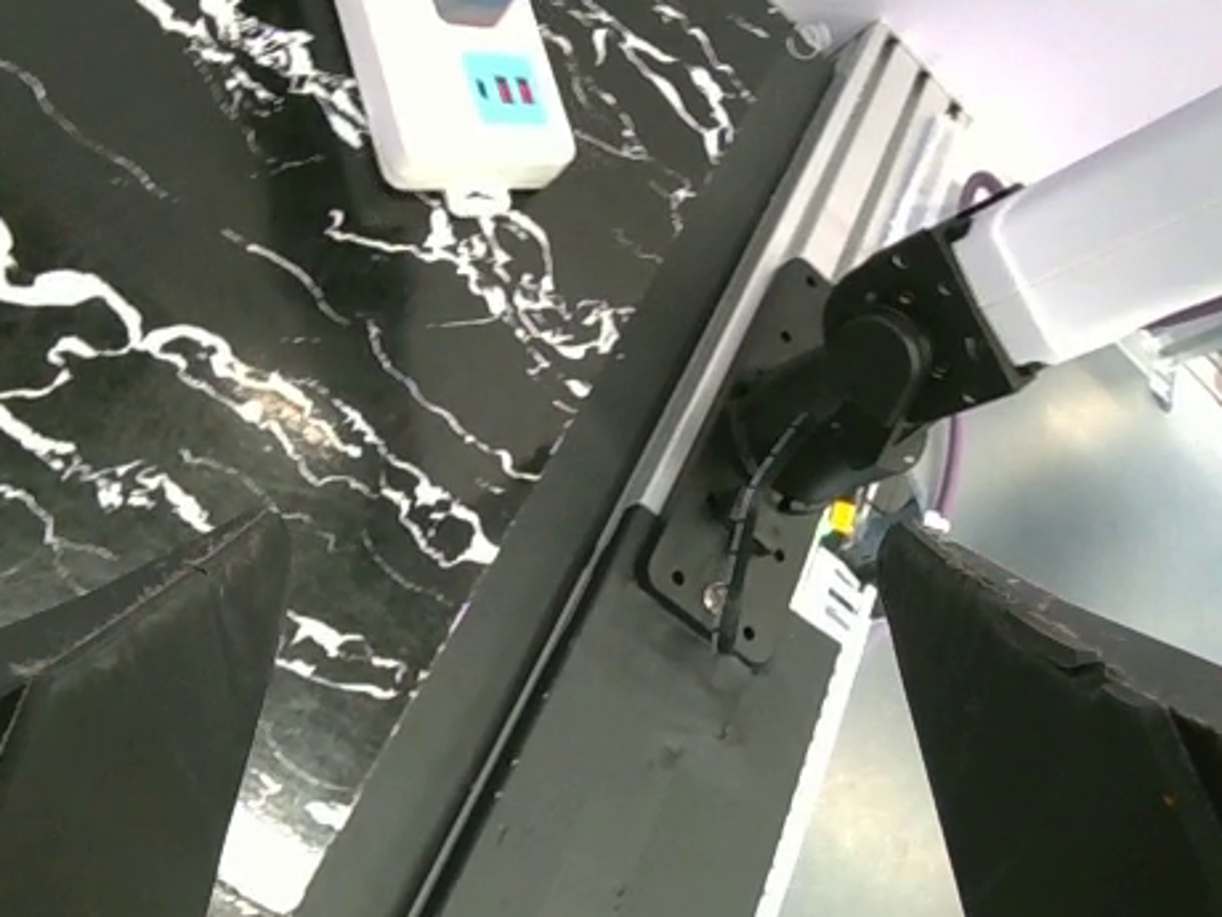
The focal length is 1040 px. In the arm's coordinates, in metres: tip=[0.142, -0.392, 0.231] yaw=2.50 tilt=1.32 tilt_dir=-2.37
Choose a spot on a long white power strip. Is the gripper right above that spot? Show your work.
Long white power strip: pixel (463, 99)
Where the gripper would land: (218, 720)
Gap right in the picture ~ 0.050 m
Gap up in the picture ~ 0.239 m
Picture right, in the arm's axes = (cos(yaw), sin(yaw)) = (cos(2.50), sin(2.50)) = (-0.801, 0.598)
Picture up, in the arm's axes = (-sin(yaw), cos(yaw)) = (-0.598, -0.801)
Move = gap right * picture right + gap up * picture up = 0.050 * (-0.801, 0.598) + 0.239 * (-0.598, -0.801) = (-0.183, -0.162) m
Goal = tip + move = (0.142, -0.392) + (-0.183, -0.162) = (-0.041, -0.554) m
Distance to move = sqrt((-0.183)**2 + (-0.162)**2) = 0.244 m
Lined up (within 0.02 m)? 0.244 >= 0.02, so no
